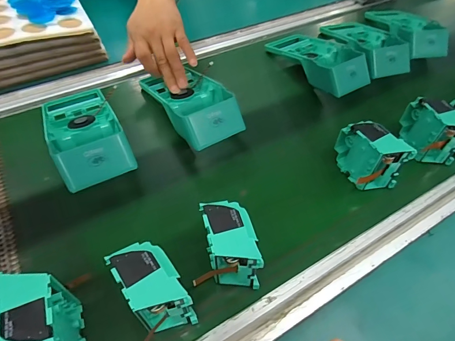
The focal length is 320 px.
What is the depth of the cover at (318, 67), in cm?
56.2
